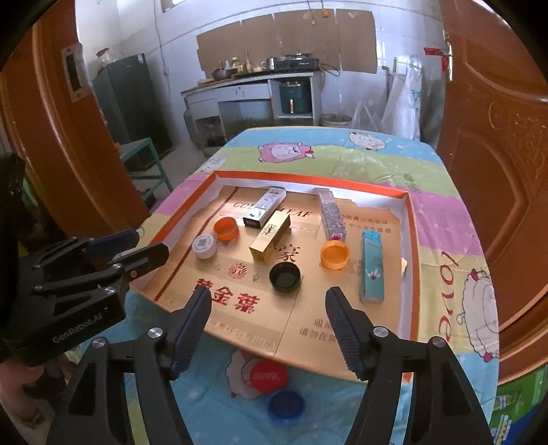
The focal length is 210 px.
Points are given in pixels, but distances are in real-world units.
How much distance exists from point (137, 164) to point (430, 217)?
2.766m

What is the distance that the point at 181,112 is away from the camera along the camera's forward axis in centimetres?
220.6

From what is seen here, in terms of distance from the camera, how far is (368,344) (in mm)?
67

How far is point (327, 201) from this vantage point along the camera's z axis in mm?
253

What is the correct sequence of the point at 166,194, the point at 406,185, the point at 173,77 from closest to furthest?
the point at 406,185 < the point at 166,194 < the point at 173,77

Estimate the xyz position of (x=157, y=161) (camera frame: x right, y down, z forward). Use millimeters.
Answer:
(-883, -571, 1411)

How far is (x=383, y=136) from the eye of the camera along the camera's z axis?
441 mm

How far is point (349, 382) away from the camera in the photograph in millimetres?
132

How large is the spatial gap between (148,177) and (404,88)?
204.0 cm

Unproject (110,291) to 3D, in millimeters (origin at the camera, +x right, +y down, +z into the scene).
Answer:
(-82, 30, 83)

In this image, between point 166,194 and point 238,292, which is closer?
point 238,292

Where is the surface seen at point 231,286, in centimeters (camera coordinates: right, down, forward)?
(-4.1, 5.4, 21.4)

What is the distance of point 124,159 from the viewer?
1115 millimetres

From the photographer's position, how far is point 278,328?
17.7cm

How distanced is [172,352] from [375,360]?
76 mm

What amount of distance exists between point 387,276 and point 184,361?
7.66 inches

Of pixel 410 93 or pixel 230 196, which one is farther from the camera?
pixel 410 93

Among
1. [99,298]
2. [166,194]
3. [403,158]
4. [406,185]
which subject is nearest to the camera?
[99,298]

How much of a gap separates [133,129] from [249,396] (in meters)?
2.677

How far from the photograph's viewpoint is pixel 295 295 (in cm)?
19.6

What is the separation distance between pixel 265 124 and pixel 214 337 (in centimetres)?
188.4

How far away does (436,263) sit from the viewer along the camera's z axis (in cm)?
19.0
